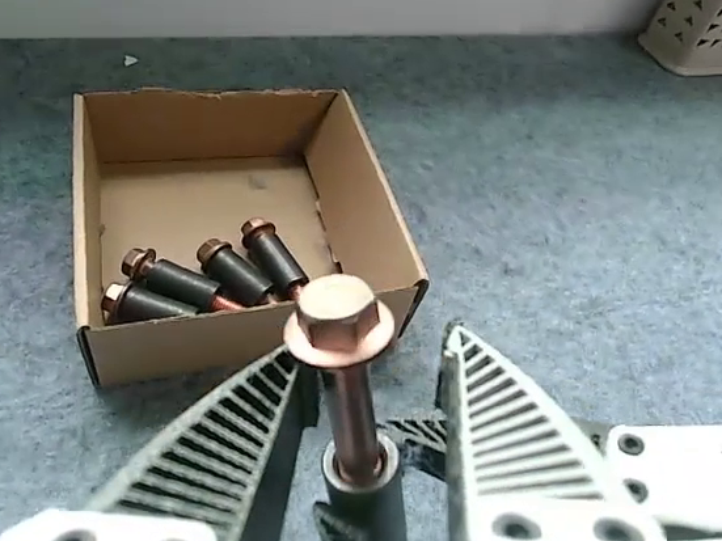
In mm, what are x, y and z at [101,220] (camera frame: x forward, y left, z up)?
(323, 142, 27)

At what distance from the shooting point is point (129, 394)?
0.883 ft

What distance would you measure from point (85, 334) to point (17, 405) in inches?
2.18

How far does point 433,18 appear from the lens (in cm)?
51.5

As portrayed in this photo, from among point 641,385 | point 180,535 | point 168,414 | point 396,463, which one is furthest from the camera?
point 641,385

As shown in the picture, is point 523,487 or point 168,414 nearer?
point 523,487

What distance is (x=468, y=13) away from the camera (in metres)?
0.522

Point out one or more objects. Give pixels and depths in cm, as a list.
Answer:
- copper bolt (351, 397): 11.5 cm

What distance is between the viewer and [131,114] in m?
0.330

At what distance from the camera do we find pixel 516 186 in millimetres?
417

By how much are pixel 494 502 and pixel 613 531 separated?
15 mm

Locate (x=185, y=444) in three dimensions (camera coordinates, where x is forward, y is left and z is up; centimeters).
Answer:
(9.5, 2.8, -2.8)

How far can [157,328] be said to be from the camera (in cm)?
24.5

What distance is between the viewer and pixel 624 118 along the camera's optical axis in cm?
50.4

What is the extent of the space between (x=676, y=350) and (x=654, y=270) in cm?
6.2

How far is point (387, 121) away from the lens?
0.436 metres

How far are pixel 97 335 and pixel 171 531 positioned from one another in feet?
0.600

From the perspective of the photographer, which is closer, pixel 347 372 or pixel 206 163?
pixel 347 372
